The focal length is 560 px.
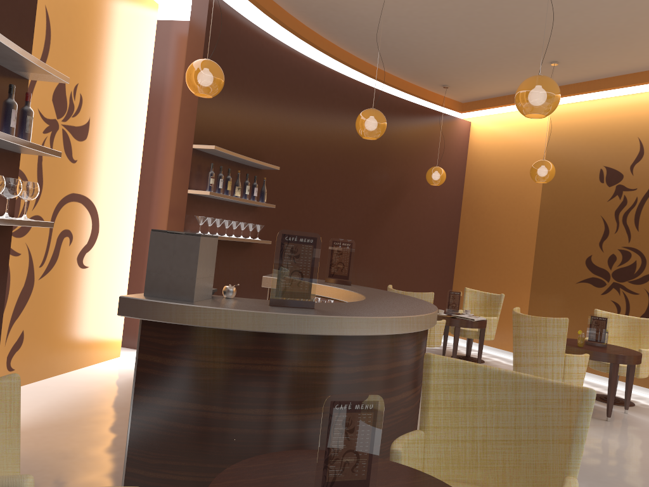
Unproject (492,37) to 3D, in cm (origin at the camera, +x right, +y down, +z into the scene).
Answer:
(192, -235, 643)

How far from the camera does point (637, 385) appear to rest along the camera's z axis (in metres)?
7.10

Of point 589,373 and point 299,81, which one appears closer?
point 299,81

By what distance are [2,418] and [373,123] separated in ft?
14.0

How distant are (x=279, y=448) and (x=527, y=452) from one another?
1.19 meters

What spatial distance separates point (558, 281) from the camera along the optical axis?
810 centimetres

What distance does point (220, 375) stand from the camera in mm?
2764

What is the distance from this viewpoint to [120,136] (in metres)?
5.61

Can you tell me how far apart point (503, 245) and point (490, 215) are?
0.55 metres

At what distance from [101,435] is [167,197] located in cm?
319

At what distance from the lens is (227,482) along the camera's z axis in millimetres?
1784

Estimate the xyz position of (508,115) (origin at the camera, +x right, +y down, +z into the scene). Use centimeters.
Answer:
(297, -206, 906)

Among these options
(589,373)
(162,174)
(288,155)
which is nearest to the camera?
(162,174)

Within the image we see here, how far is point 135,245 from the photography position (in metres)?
6.48

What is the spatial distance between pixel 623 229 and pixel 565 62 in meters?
2.31

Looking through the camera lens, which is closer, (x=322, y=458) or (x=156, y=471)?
(x=322, y=458)

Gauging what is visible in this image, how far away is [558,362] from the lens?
5269 mm

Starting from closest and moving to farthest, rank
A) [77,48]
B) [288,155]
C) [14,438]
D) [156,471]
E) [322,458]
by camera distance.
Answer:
[14,438] → [322,458] → [156,471] → [77,48] → [288,155]

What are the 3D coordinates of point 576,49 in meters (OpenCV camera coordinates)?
(2.92, -2.24, 6.51)

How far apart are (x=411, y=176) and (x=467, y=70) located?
1.90 meters

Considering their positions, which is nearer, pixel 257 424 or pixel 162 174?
pixel 257 424

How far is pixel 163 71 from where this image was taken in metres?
6.45

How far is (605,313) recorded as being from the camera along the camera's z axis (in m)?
6.92
